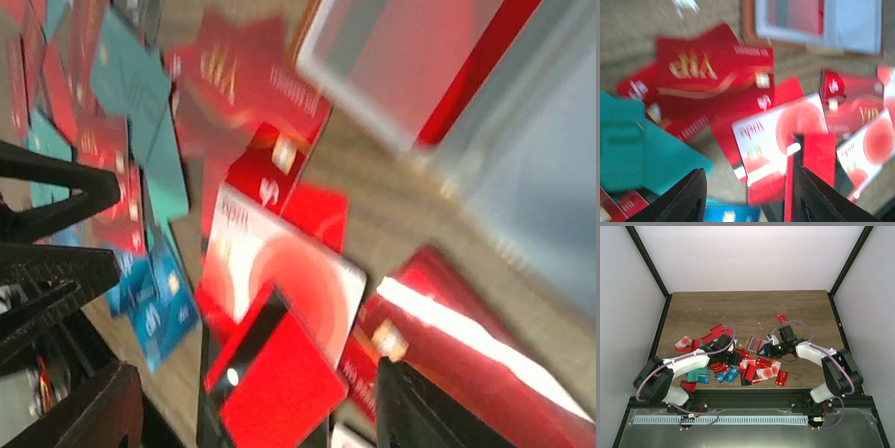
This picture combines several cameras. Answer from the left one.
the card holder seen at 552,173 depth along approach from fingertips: 0.033 m
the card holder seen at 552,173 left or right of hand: Right
